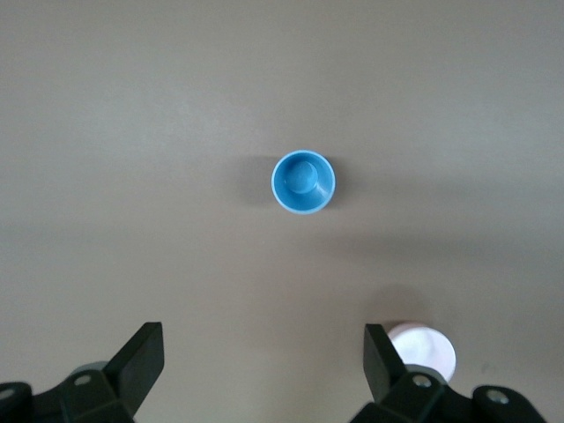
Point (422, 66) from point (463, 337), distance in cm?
About 45.5 centimetres.
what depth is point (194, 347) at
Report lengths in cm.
About 59.8 centimetres.
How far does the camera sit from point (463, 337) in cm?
About 58.8 centimetres.
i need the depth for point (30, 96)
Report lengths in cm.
About 52.2 centimetres.
